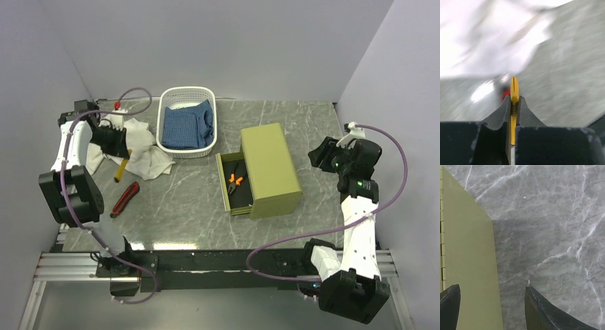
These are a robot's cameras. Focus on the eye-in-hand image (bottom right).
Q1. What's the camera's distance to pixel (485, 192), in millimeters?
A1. About 428 millimeters from the camera.

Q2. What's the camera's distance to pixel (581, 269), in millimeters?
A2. About 349 millimeters from the camera.

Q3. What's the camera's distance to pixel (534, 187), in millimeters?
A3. About 407 millimeters from the camera.

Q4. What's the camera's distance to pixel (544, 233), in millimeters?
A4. About 379 millimeters from the camera.

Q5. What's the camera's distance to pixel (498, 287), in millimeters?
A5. About 364 millimeters from the camera.

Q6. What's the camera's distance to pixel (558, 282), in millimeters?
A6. About 350 millimeters from the camera.

